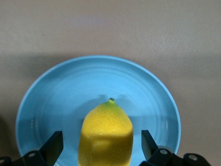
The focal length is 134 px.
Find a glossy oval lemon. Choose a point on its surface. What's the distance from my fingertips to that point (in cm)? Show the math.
Where the fingertips would meet: at (102, 132), depth ≈ 16.4 cm
Glossy oval lemon: at (106, 134), depth ≈ 13.3 cm
Forward = object depth - fingertip depth = 13.3 - 16.4 = -3.1 cm
Right of the fingertips ≈ 0.6 cm
Down from the fingertips ≈ -0.8 cm
Total distance = √(forward² + right² + down²) = √((-3.1)² + 0.6² + (-0.8)²) = 3.3 cm
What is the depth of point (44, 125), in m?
0.18
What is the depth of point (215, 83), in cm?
18.1
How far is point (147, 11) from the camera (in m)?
0.16
